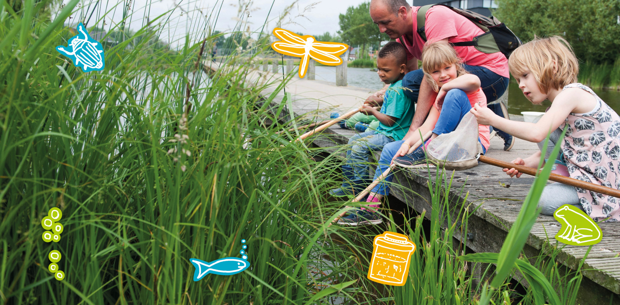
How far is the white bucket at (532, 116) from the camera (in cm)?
327.0
